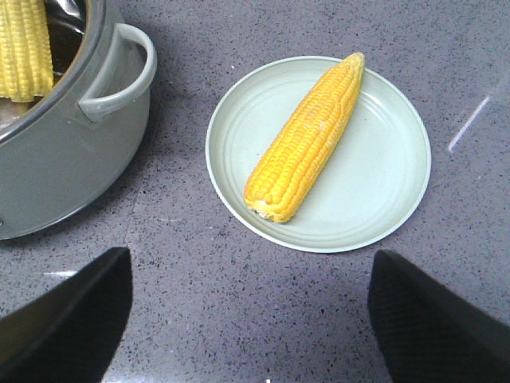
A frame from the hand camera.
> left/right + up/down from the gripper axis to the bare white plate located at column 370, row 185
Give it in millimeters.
104 to the right; 60 down
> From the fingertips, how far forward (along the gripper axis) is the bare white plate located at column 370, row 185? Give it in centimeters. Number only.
22.3
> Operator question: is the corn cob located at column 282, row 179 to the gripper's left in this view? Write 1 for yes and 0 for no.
0
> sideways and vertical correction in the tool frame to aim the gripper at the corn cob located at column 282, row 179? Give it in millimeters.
23 to the right; 40 down
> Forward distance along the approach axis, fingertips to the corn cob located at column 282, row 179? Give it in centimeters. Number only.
18.6
